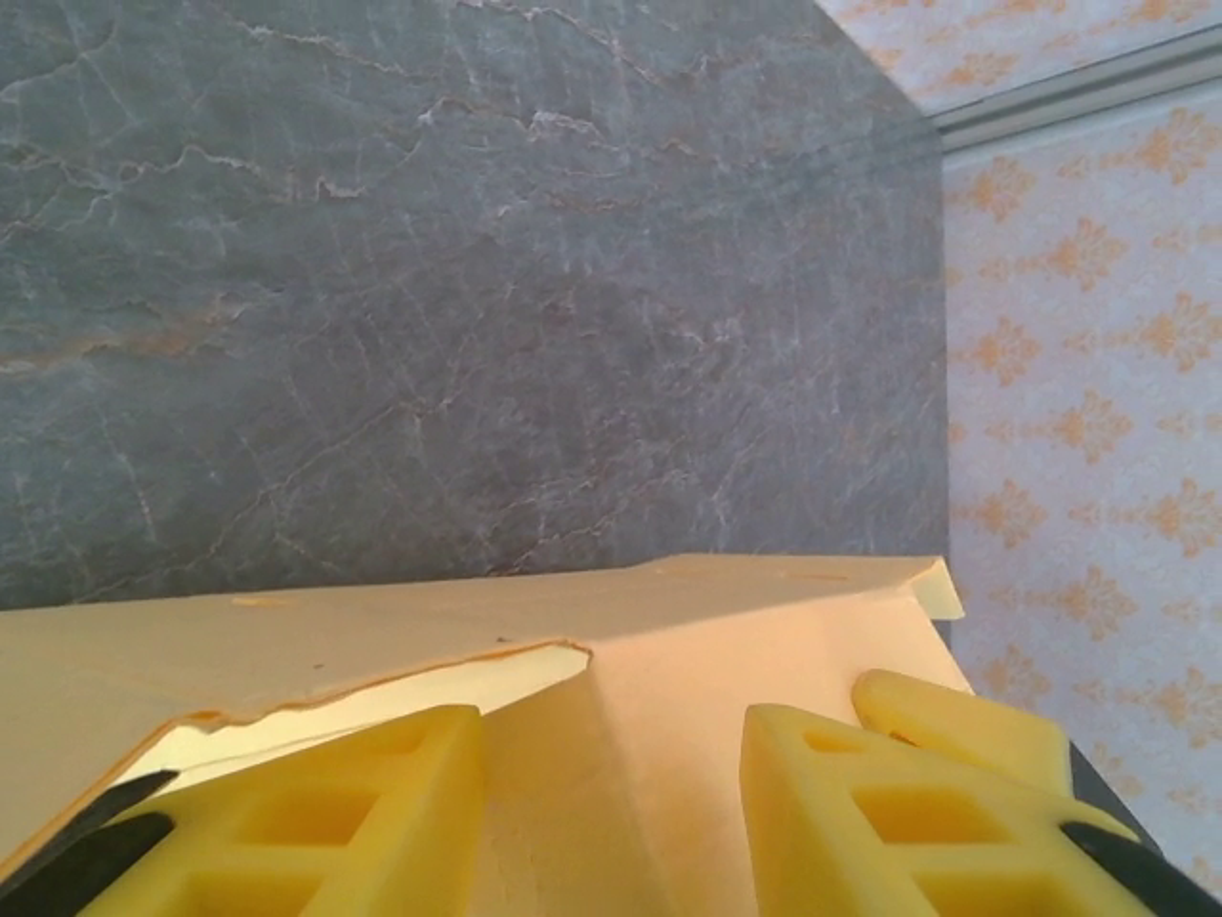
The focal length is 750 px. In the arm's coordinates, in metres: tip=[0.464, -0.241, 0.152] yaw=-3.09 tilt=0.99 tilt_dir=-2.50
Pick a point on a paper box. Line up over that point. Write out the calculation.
Paper box: at (613, 679)
Going straight down, the gripper lands at: (539, 720)
Gap right in the picture ≈ 0.011 m
Gap up in the picture ≈ 0.004 m
Picture right, in the arm's axes = (cos(yaw), sin(yaw)) = (cos(-3.09), sin(-3.09)) = (-0.999, -0.052)
Picture up, in the arm's axes = (-sin(yaw), cos(yaw)) = (0.052, -0.999)
Move = gap right × picture right + gap up × picture up = 0.011 × (-0.999, -0.052) + 0.004 × (0.052, -0.999) = (-0.011, -0.005) m
Goal = tip + move = (0.464, -0.241) + (-0.011, -0.005) = (0.453, -0.246) m
Length of the move = √((-0.011)² + (-0.005)²) = 0.012 m
Lined up to begin with (within 0.02 m)? 0.012 < 0.02, so yes
